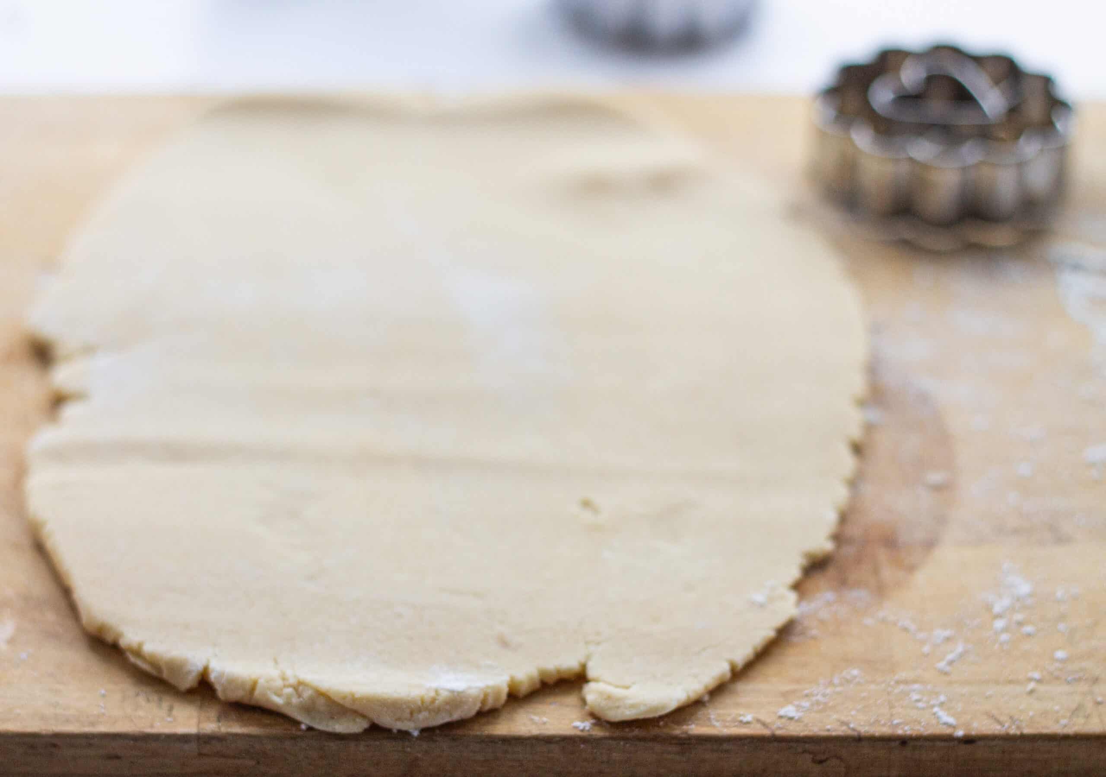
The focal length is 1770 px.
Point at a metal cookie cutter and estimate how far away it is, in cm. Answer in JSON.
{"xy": [943, 147], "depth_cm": 50.9}
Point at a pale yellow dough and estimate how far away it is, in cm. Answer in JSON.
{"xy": [445, 410], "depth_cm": 44.1}
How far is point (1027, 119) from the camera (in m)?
0.523
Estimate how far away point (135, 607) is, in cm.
39.1
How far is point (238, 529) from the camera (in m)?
0.408
